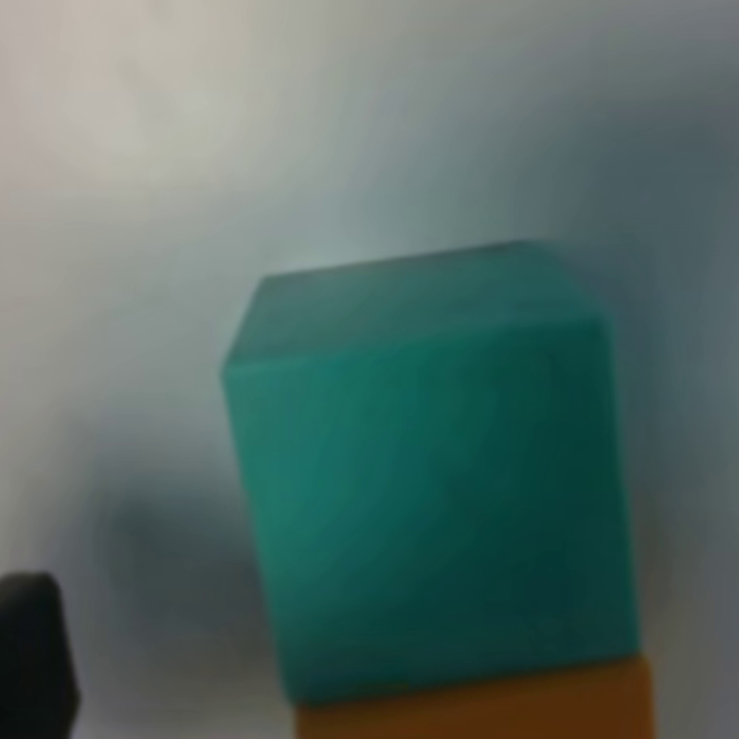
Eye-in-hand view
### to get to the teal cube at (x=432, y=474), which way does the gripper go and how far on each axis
0.2 cm to the left, 2.3 cm up, 0.6 cm back

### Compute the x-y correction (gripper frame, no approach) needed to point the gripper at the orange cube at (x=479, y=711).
0.4 cm to the right, 0.5 cm down

